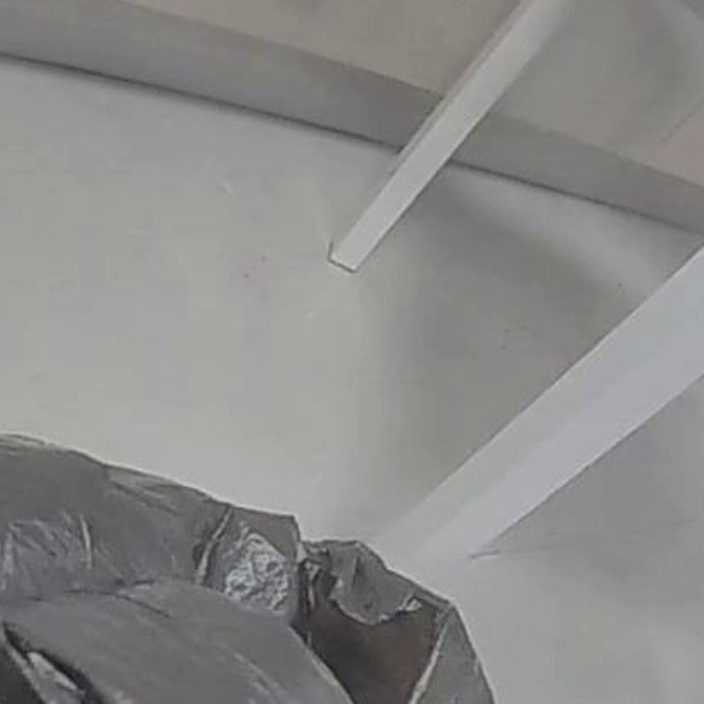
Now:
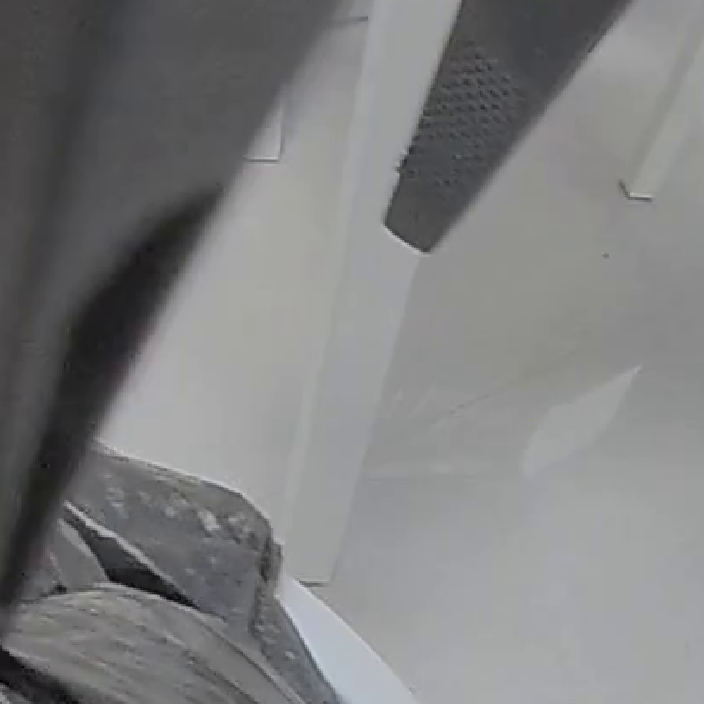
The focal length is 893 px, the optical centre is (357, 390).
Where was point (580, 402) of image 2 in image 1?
[532, 592]
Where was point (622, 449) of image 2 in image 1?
[552, 644]
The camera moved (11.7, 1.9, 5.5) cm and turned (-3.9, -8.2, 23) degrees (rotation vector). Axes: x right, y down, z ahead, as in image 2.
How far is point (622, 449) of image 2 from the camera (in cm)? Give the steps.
Same point in image 1: (552, 644)
Lens distortion: too large to triangulate
Estimated depth ≈ 56.4 cm
